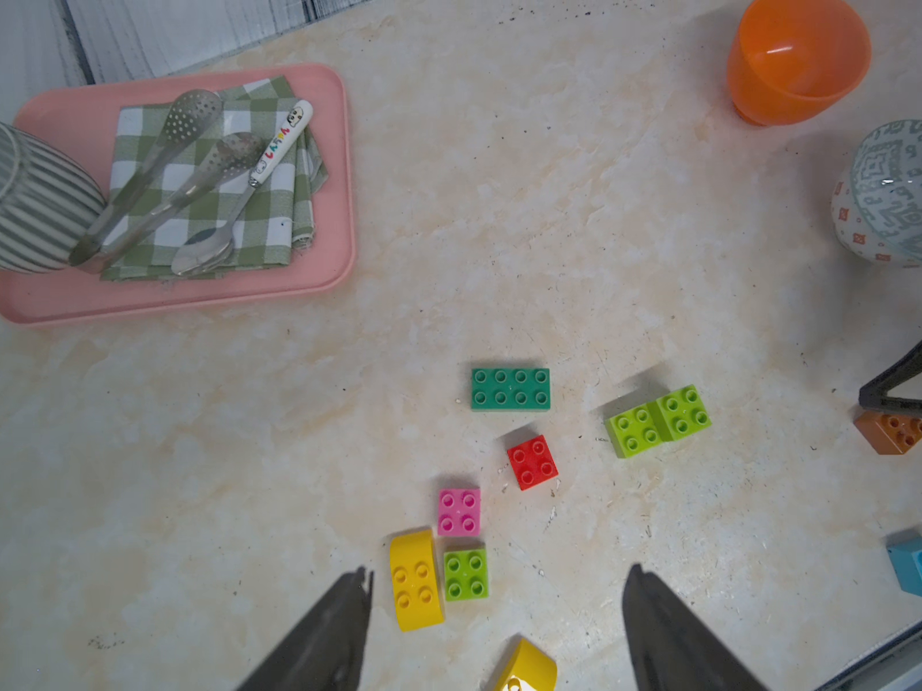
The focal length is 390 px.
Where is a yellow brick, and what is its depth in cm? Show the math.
Location: (411, 548)
Opposite edges: (393, 584), (436, 577)
Size in pixels = sqrt((436 - 393)^2 + (584 - 577)^2) = 44 px
Actual size: about 3.1 cm
Distance = focal length * actual size / size in pixels = 390 * 3.1 / 44 = 27.5 cm
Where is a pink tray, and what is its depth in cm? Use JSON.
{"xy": [68, 116], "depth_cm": 34.5}
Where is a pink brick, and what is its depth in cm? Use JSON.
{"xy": [460, 502], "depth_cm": 28.9}
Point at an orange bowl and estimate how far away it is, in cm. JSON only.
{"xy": [798, 59], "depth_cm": 35.2}
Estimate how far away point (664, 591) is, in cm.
8.4
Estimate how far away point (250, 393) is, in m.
0.318
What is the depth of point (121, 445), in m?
0.310
